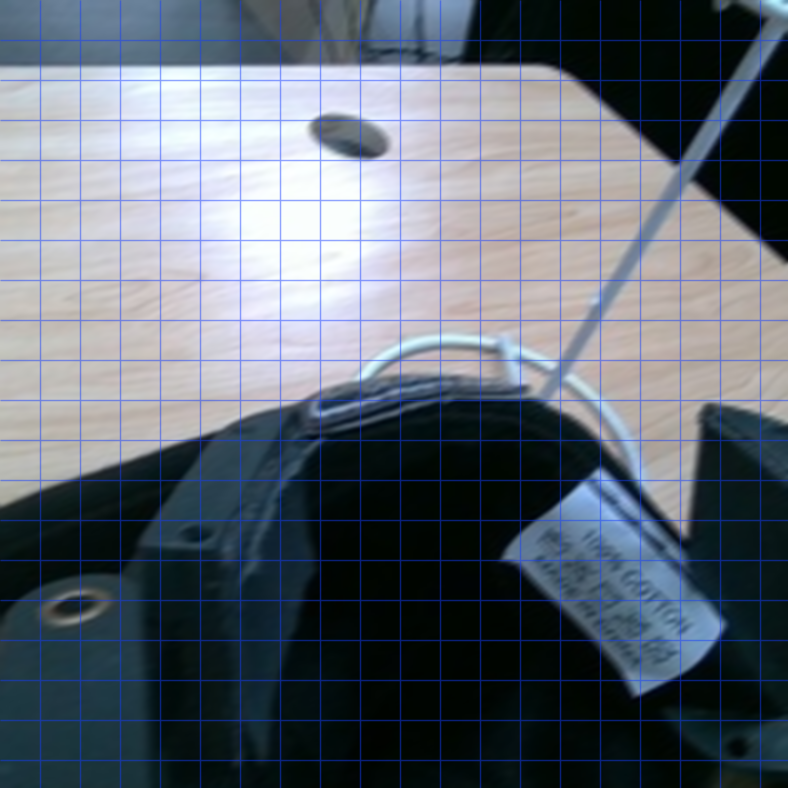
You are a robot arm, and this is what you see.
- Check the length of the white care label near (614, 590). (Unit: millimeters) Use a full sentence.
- Measured end to end, the white care label near (614, 590) is approximately 33 mm.
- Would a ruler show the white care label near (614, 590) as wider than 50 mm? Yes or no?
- No.
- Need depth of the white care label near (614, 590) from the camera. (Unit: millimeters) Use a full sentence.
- From where the picture was taken, the white care label near (614, 590) is about 123 mm away.
